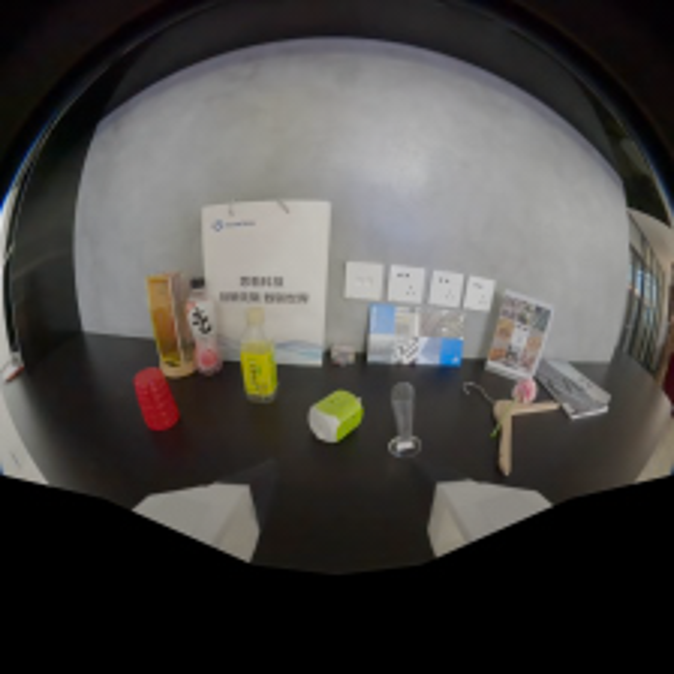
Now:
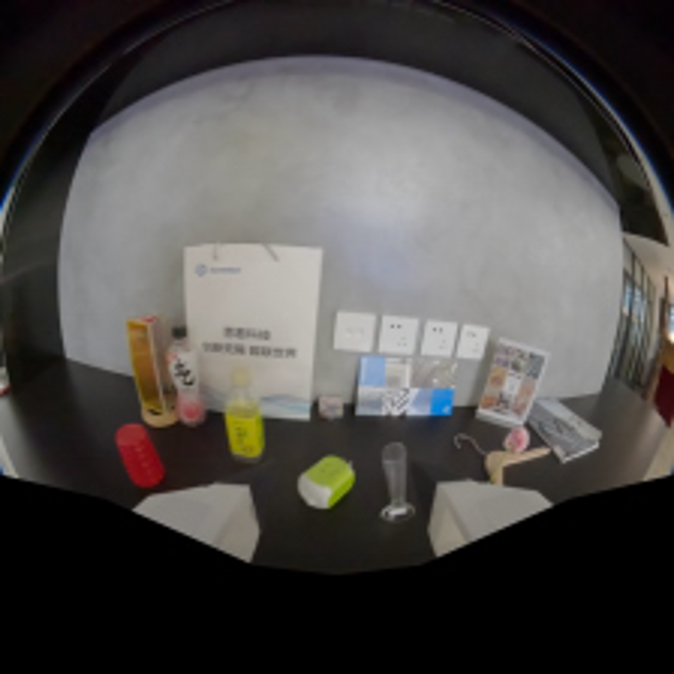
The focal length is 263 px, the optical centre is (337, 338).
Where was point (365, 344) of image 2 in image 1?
[374, 292]
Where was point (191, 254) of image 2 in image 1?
[208, 212]
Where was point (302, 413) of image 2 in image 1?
[314, 359]
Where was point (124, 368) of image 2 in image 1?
[143, 331]
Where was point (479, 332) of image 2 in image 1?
[485, 284]
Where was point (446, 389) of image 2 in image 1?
[455, 339]
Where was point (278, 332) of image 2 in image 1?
[291, 279]
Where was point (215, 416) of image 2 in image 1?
[230, 365]
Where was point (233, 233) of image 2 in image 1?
[246, 194]
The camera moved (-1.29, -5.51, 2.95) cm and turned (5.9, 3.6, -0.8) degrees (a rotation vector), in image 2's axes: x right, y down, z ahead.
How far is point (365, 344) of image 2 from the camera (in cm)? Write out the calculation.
Match in image 1: (374, 292)
Lens distortion: small
Corrected for the turn = (374, 292) rotated by (-5.9, -3.6, 0.8) degrees = (357, 320)
Shift in y = 320 − 344 = -24 px
Pixels from centre = 320 − 338 = -18 px
Depth = (focal length × move down − pixels from centre × move ahead) / shift = (263 × (-5.51) − (-18) × 2.95) / (-24) = (-1449.13 − (-53.1)) / (-24) = -1396.03 / (-24) = 58.2 cm
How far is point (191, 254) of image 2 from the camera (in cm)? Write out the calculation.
Match in image 1: (208, 212)
Lens distortion: too large to triangulate
Depth by eye ≈ 41.0 cm
